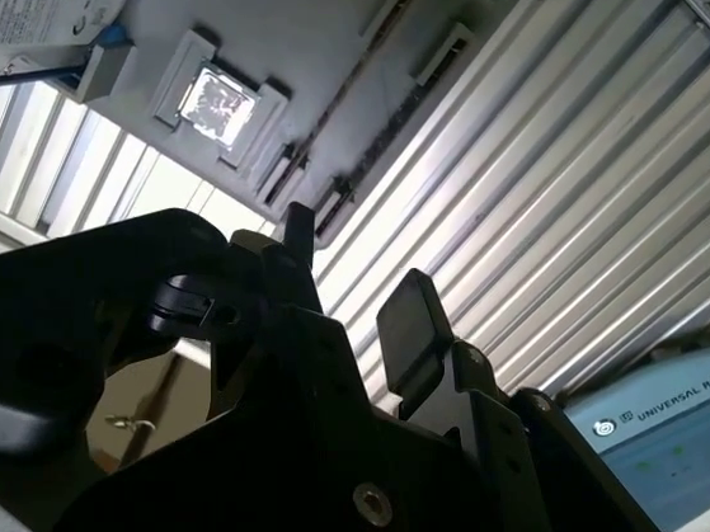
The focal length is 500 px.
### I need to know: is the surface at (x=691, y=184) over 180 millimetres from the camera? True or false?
True.

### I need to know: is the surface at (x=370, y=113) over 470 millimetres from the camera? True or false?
False.

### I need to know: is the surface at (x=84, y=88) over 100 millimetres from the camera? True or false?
True.

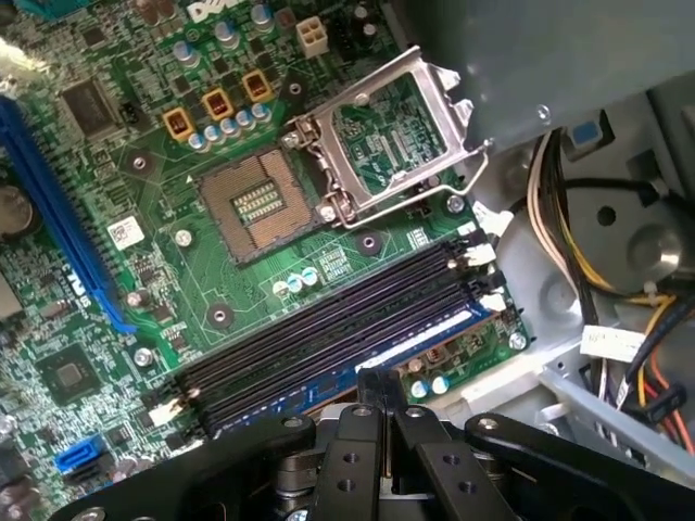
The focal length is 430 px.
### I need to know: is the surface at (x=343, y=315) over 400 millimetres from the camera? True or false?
False.

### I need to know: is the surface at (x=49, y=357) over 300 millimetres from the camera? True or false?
False.

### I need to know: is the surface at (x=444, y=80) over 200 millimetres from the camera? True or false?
False.

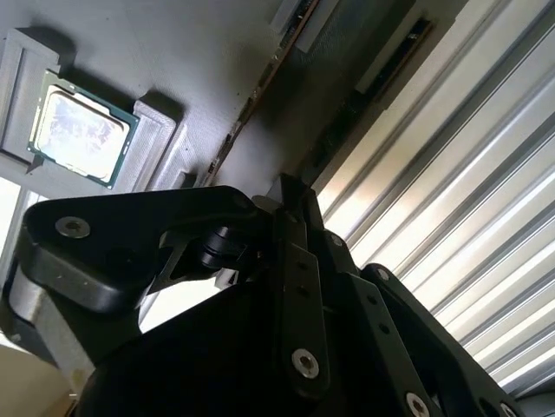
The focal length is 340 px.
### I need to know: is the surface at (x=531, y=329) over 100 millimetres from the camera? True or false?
True.

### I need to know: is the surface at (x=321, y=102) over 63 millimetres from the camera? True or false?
True.

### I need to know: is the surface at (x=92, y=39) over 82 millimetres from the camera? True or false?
True.

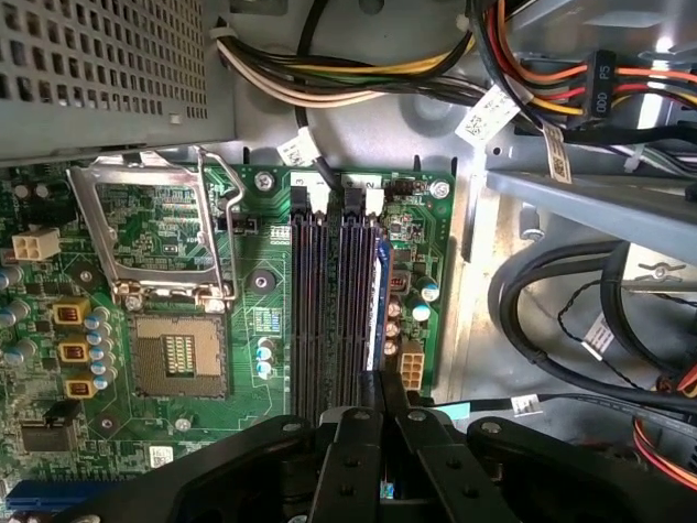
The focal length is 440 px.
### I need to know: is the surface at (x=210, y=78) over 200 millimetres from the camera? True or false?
False.

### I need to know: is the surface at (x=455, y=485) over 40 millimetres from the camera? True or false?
True.

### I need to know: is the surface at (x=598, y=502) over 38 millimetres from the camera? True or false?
True.

